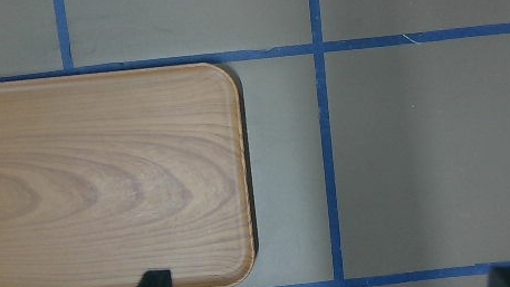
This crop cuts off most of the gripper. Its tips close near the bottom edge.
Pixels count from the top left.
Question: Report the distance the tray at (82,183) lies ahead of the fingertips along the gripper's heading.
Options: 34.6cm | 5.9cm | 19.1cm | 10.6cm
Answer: 34.6cm

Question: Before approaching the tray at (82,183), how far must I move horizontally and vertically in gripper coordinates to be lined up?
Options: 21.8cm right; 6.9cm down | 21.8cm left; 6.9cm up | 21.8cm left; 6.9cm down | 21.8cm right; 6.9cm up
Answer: 21.8cm left; 6.9cm down

